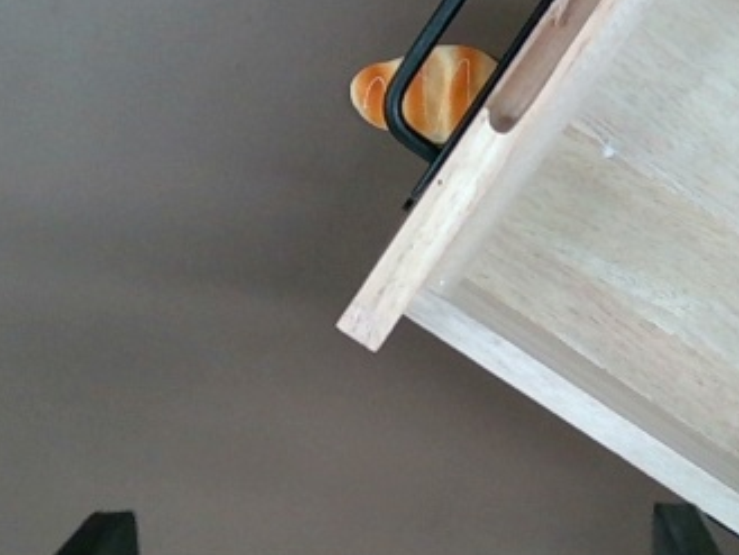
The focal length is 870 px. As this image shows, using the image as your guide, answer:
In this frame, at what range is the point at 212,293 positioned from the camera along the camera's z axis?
617mm

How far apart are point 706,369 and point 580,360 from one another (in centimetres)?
6.4

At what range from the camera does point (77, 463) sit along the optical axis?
65.2cm

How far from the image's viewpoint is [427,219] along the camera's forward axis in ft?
0.923

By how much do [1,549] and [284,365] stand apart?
0.817 feet

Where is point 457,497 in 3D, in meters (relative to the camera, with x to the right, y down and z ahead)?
(0.064, 0.156, 0.631)

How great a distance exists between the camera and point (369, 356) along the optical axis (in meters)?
0.616

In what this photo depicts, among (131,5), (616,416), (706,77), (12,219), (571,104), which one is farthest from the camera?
(12,219)

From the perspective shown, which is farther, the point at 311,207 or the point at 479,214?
the point at 311,207

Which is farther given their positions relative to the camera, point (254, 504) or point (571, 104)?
point (254, 504)

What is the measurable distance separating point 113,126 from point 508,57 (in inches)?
14.67

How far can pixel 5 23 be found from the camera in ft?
1.943

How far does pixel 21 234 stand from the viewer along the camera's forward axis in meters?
0.621

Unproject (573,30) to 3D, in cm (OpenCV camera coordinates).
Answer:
(6.6, -7.9, 27.0)

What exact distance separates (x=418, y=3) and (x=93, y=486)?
1.342ft

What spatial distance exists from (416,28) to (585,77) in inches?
11.99

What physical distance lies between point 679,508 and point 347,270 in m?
0.470

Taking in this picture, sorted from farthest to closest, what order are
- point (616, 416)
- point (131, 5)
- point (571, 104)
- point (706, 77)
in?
point (131, 5), point (706, 77), point (616, 416), point (571, 104)

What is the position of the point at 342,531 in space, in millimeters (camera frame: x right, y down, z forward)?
(-17, 180, 644)

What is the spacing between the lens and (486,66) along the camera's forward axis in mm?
544

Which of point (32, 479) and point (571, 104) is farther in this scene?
point (32, 479)

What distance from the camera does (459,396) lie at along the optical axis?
616mm

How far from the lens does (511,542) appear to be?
0.635 meters
